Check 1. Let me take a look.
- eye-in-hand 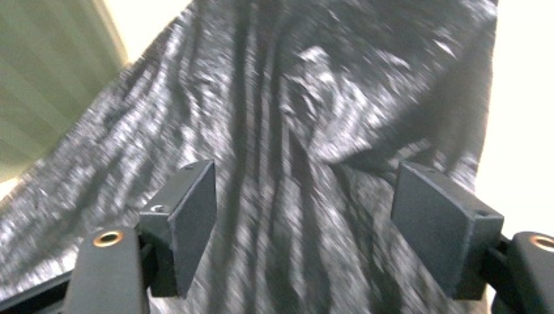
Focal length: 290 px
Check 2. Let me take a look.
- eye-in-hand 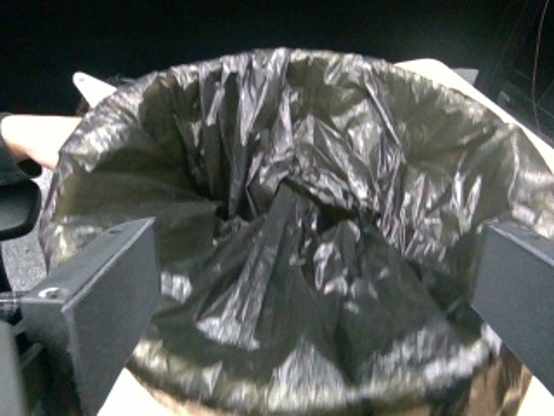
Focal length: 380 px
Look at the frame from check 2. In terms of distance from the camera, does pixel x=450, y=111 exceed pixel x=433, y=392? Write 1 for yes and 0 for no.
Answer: 1
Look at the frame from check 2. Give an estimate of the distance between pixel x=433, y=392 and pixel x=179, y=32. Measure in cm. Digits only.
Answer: 121.7
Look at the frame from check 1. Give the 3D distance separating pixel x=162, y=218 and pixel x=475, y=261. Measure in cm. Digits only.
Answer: 7.5
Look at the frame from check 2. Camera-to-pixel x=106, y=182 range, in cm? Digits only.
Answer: 18.2
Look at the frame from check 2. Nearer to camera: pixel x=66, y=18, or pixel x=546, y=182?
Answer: pixel x=546, y=182
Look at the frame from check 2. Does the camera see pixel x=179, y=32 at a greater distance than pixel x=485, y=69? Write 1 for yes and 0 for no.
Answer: 0
